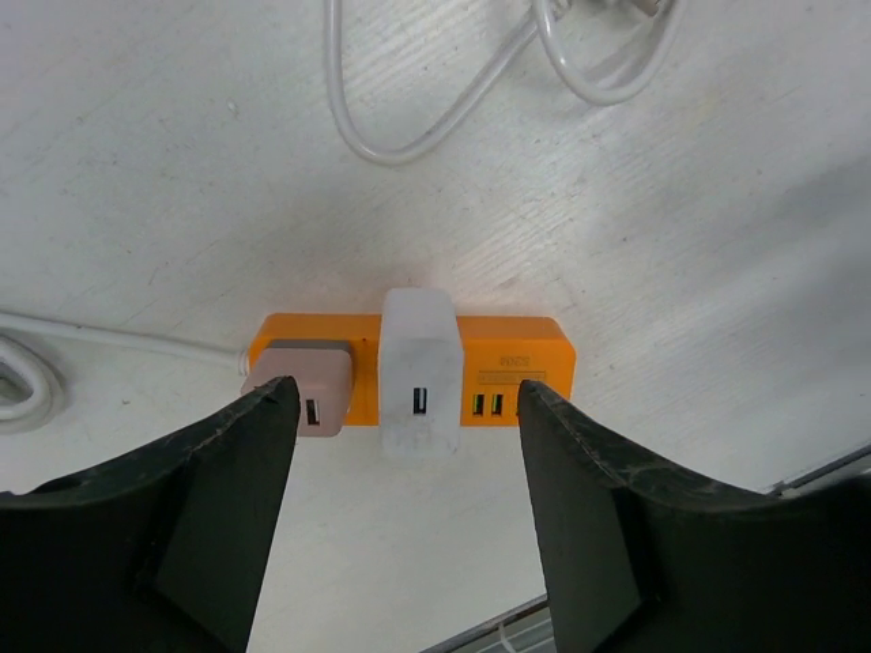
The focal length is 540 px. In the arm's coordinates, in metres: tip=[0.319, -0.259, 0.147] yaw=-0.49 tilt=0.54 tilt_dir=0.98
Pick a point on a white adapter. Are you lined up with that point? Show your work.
White adapter: pixel (422, 346)
Where the gripper would land: (403, 325)
Gap right in the picture ≈ 0.006 m
Gap up in the picture ≈ -0.006 m
Picture right, in the arm's axes = (cos(yaw), sin(yaw)) = (cos(-0.49), sin(-0.49)) = (0.882, -0.471)
Picture up, in the arm's axes = (-sin(yaw), cos(yaw)) = (0.471, 0.882)
Move = gap right × picture right + gap up × picture up = 0.006 × (0.882, -0.471) + (-0.006) × (0.471, 0.882) = (0.002, -0.008) m
Goal = tip + move = (0.319, -0.259) + (0.002, -0.008) = (0.321, -0.267) m
Length of the move = √(0.002² + (-0.008)²) = 0.008 m
Lined up (within 0.02 m)? 0.008 < 0.02, so yes
